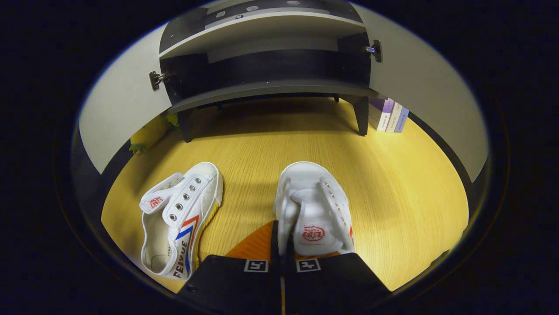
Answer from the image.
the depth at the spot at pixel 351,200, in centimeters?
18.2 centimeters.
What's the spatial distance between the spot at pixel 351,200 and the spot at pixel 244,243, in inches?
6.4 inches.
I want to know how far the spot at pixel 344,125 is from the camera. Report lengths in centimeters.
33.8 centimeters.
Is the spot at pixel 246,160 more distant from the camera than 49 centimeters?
No.
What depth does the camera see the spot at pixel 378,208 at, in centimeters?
16.2 centimeters.
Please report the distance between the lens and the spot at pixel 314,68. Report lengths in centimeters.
40.3 centimeters.
